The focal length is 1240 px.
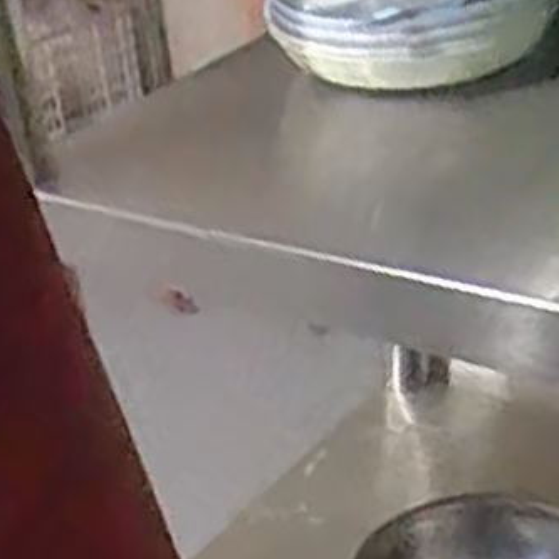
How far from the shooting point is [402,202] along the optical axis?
0.883 metres

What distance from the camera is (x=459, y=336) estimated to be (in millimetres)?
629

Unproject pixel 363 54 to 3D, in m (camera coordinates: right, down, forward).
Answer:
(0.055, -0.147, 0.837)

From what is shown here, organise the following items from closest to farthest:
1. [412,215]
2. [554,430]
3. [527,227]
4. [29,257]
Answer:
[29,257]
[527,227]
[412,215]
[554,430]

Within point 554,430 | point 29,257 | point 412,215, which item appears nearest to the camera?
point 29,257

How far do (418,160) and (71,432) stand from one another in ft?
1.715

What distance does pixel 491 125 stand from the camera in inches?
32.64

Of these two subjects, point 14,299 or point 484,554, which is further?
point 484,554

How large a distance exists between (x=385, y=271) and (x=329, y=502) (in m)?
0.497

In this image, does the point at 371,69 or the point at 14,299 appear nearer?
the point at 14,299

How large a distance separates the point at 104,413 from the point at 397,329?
328mm

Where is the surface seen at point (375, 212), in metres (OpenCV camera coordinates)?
(0.069, -0.048, 0.910)

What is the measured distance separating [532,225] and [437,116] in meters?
0.102

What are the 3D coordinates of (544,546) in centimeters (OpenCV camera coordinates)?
(20.2, 20.3, 93.6)

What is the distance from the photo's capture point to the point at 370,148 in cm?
87.4

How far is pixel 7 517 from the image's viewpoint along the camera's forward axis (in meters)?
0.368

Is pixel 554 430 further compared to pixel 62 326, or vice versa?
pixel 554 430

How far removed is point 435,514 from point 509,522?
0.058 meters

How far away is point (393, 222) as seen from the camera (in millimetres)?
902

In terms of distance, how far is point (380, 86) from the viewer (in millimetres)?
846

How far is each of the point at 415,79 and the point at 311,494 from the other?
1.396 feet

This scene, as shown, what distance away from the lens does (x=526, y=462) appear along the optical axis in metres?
1.124

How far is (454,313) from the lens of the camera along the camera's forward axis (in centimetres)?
61.7
